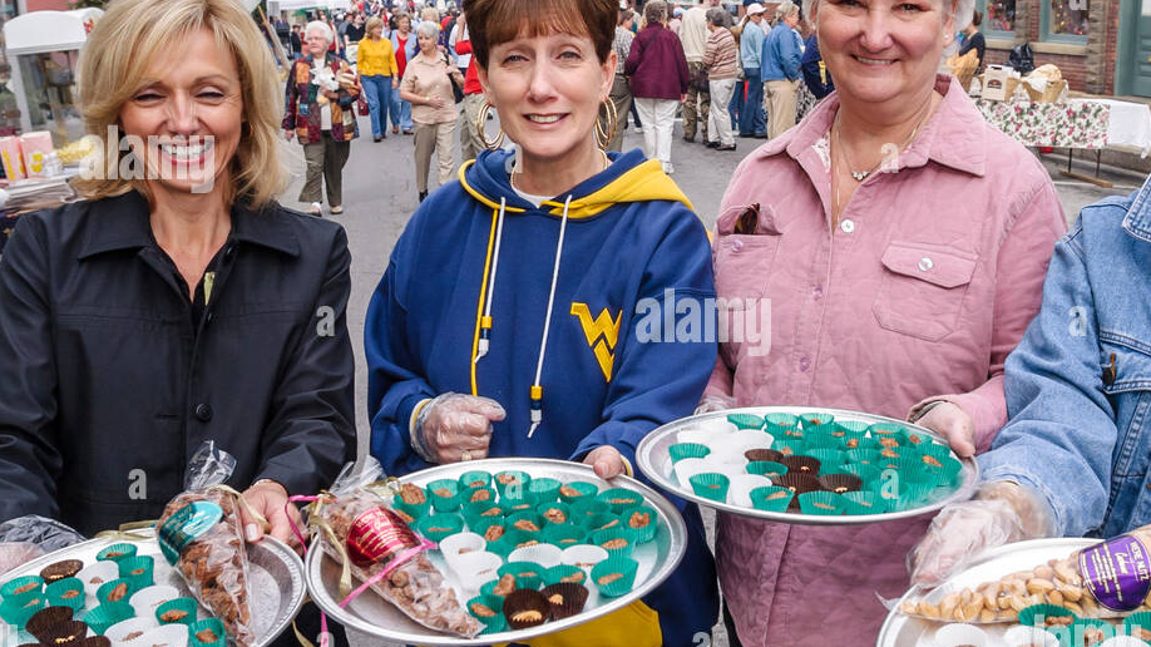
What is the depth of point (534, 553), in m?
2.197
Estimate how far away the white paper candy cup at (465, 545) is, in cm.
224.0
